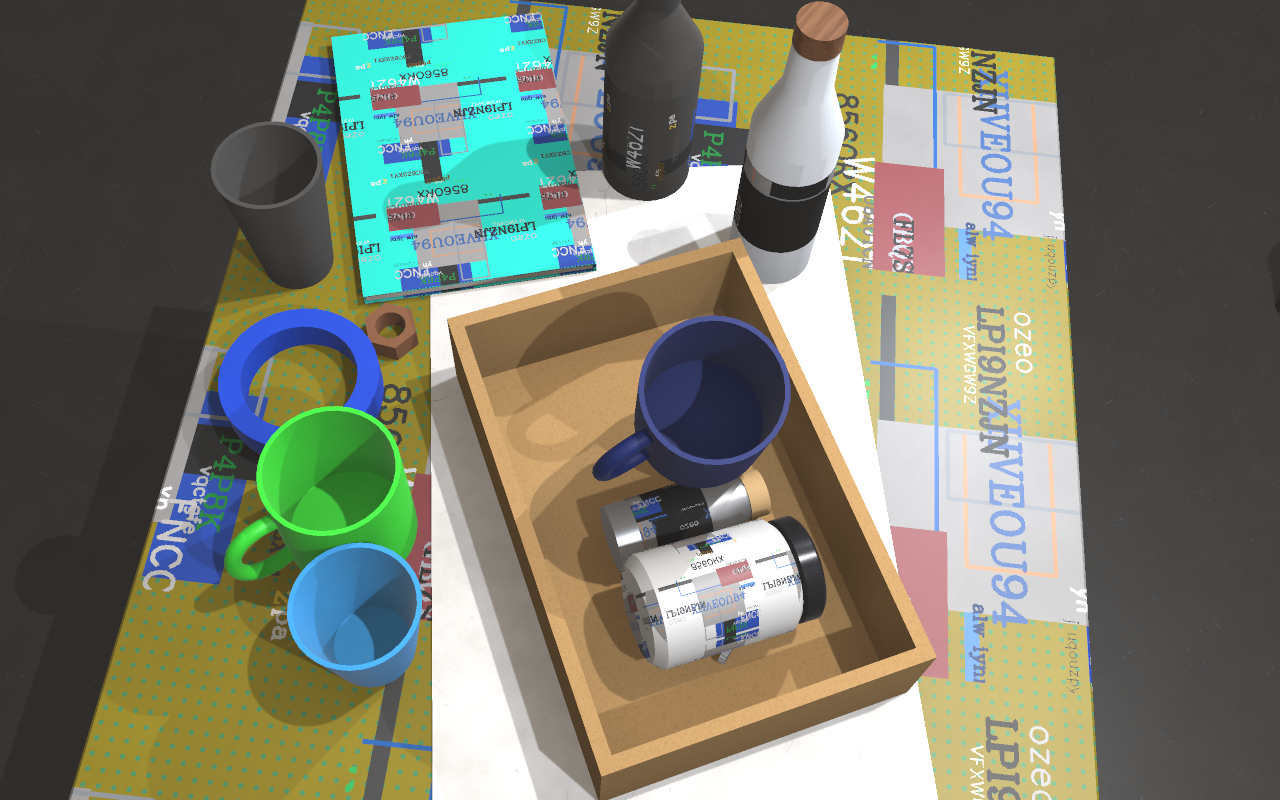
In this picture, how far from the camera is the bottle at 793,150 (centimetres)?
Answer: 80.8 cm.
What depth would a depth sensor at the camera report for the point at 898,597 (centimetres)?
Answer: 75.2 cm.
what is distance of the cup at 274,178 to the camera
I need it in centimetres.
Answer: 88.8 cm.
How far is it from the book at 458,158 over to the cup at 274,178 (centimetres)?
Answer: 14.0 cm.
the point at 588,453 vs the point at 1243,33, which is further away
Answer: The point at 1243,33.
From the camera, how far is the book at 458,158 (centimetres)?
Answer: 96.4 cm.
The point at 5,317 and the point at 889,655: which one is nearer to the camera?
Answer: The point at 889,655.
